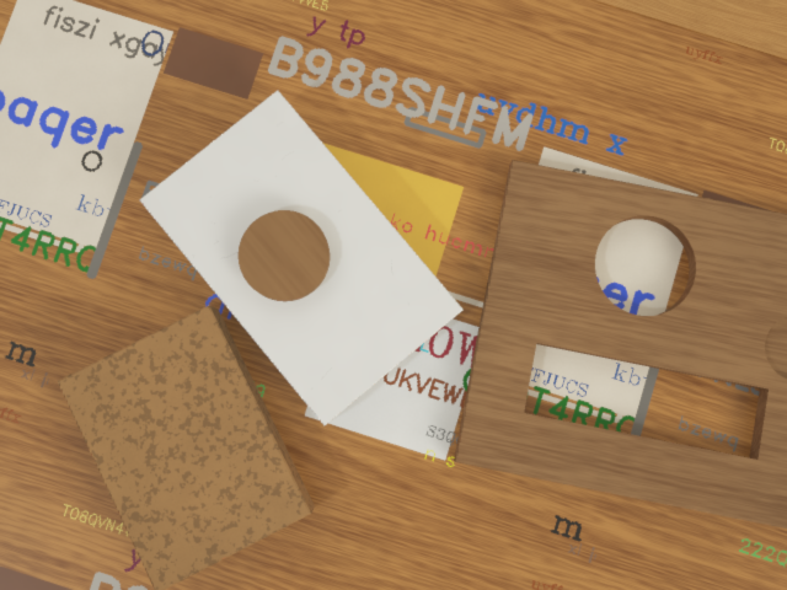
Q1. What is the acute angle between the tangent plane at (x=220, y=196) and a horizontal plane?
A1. 0 degrees

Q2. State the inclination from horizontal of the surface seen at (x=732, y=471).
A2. 0 degrees

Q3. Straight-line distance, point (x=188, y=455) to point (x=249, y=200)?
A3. 12.2 cm

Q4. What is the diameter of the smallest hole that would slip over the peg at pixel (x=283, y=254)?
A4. 4.2 cm

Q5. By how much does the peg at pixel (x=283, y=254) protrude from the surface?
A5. 0.7 cm

